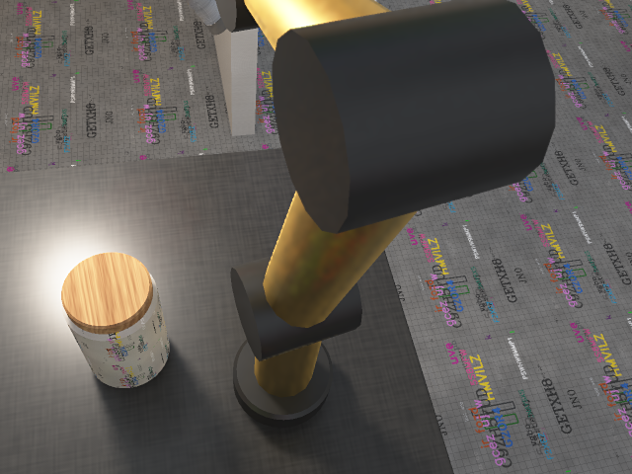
Operator: What is the true 3D distance from the jar located at x=117, y=318 to the point at x=102, y=349?
Options: 0.5 cm | 1.1 cm | 4.5 cm | 2.2 cm
Robot: 4.5 cm
Operator: What is the true 3D distance from the point at x=260, y=110 to the point at x=89, y=298?
Options: 94.8 cm | 165.8 cm | 290.0 cm | 507.3 cm
Robot: 165.8 cm
Operator: What is the true 3D distance from the point at x=53, y=65 to the point at x=121, y=309?
Options: 408.1 cm | 187.3 cm
Robot: 187.3 cm
